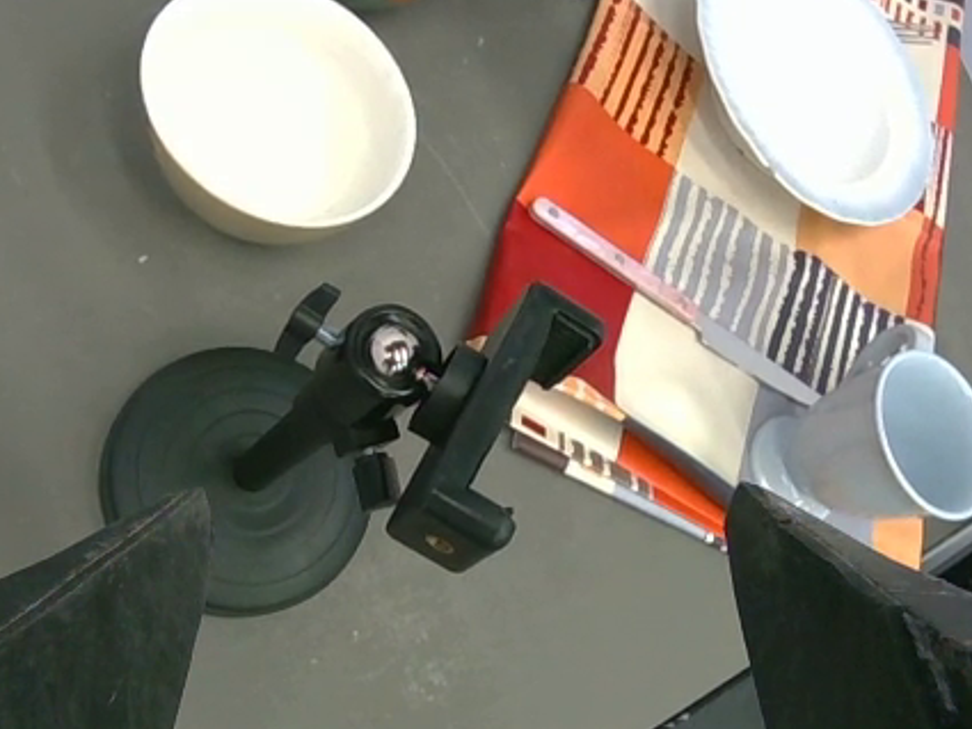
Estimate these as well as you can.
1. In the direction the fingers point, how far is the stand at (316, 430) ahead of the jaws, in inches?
That'd be 3.3 in.
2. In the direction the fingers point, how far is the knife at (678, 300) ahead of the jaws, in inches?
That'd be 11.4 in.
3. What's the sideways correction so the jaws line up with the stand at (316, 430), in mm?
For the stand at (316, 430): 45 mm left.
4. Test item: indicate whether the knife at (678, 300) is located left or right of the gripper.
Right!
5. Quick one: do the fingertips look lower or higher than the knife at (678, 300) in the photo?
The fingertips are lower in the photo.
